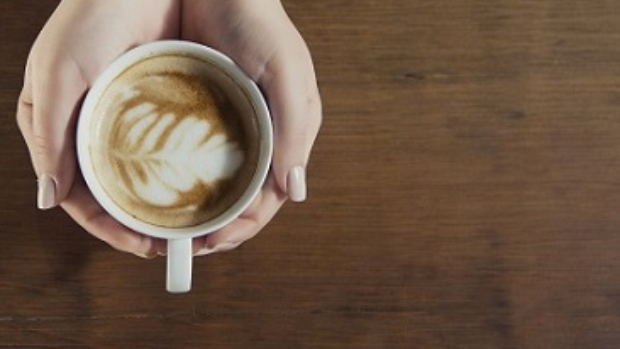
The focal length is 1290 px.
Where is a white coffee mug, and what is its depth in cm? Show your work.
Position in the image: (175, 232)
Edge pixels: (170, 41), (180, 292)
Size in pixels = √((180 - 170)² + (292 - 41)²) = 251 px
Real size ≈ 11.6 cm
Depth = focal length × real size / size in pixels = 1290 × 11.6 / 251 = 59.6 cm
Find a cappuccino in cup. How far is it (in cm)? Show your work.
Position in the image: (175, 144)
Edge pixels: (168, 41), (185, 290)
Size in pixels = √((185 - 168)² + (290 - 41)²) = 250 px
Real size ≈ 11.8 cm
Depth = focal length × real size / size in pixels = 1290 × 11.8 / 250 = 60.9 cm
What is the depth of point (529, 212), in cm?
69.4
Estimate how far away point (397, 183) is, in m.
0.693
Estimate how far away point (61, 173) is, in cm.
62.7
